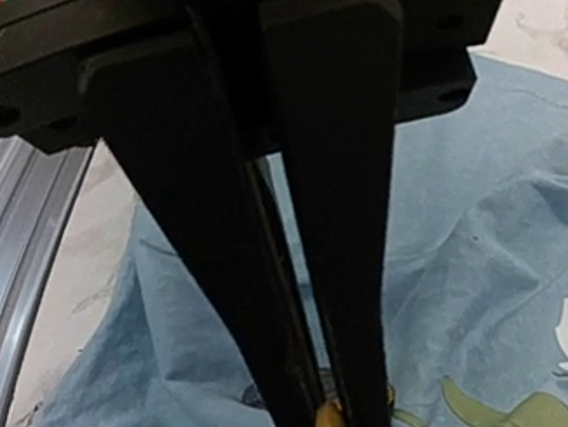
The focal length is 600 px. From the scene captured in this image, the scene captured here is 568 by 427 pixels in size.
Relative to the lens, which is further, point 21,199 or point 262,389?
point 21,199

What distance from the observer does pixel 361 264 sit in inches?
3.32

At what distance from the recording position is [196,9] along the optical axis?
0.08 meters

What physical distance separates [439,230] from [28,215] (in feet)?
0.70

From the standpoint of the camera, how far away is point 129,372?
19.8 cm

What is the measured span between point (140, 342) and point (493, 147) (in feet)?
0.54

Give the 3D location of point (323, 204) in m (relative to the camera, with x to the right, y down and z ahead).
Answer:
(0.005, -0.001, 0.082)

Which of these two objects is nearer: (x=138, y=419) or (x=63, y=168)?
(x=138, y=419)

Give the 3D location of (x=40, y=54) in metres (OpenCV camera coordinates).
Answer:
(-0.035, -0.023, 0.080)

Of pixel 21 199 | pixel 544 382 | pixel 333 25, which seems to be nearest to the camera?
pixel 333 25

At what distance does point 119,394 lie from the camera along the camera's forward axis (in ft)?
0.63

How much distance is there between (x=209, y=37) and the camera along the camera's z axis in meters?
0.08

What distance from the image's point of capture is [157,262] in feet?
0.69

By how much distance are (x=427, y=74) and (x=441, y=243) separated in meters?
0.10

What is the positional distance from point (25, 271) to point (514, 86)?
255 mm

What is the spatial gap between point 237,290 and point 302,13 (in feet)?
0.13

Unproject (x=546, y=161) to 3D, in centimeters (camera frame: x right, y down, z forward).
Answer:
(10.2, -2.1, 21.8)

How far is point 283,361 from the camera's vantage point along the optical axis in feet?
0.29

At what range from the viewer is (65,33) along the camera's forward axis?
8.0cm

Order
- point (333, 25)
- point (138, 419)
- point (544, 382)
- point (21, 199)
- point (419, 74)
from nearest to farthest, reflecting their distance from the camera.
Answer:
point (333, 25) → point (419, 74) → point (544, 382) → point (138, 419) → point (21, 199)

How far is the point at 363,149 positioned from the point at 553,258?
5.75 inches

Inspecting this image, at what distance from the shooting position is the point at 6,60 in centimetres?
8.1
